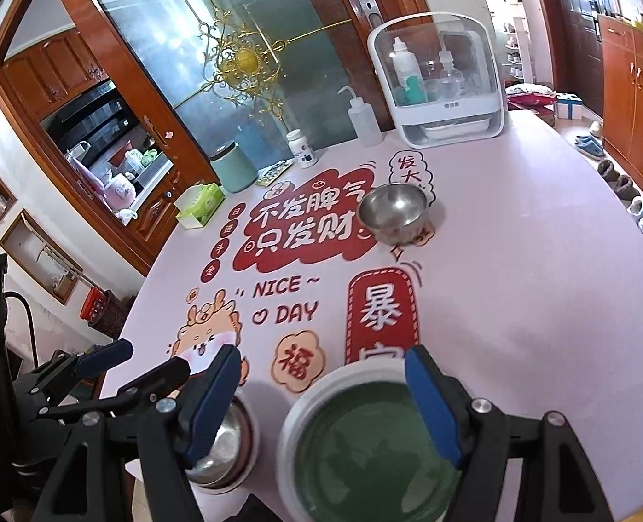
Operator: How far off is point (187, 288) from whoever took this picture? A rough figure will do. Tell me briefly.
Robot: The depth is 59cm.
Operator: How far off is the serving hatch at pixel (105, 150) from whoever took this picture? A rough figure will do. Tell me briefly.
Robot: Depth: 158cm.
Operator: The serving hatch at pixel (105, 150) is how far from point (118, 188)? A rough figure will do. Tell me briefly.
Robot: I get 70cm.
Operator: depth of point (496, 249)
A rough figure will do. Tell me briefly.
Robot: That's 35cm.
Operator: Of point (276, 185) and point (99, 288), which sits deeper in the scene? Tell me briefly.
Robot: The farther one is point (99, 288).
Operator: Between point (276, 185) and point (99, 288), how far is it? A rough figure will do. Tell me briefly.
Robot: Roughly 148cm in a straight line.
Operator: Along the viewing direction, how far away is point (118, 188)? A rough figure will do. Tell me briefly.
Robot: Looks like 131cm.
